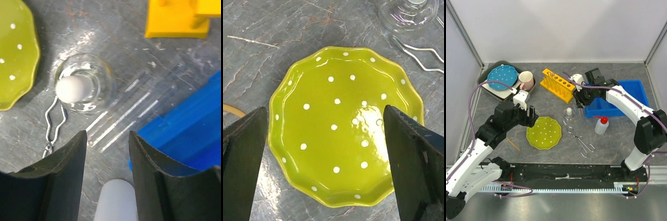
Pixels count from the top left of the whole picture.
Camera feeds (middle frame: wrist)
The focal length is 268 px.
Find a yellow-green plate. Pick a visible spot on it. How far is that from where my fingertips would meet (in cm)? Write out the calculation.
Where the fingertips would meet: at (325, 113), depth ≈ 14.9 cm
Yellow-green plate: at (345, 120), depth ≈ 33.7 cm
Ahead = object depth - fingertip depth = 33.7 - 14.9 = 18.8 cm
Right of the fingertips ≈ 2.3 cm
Down from the fingertips ≈ 3.2 cm
Distance = √(ahead² + right² + down²) = √(18.8² + 2.3² + 3.2²) = 19.2 cm
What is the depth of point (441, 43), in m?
0.38
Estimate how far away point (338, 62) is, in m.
0.35
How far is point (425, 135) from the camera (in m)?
0.10
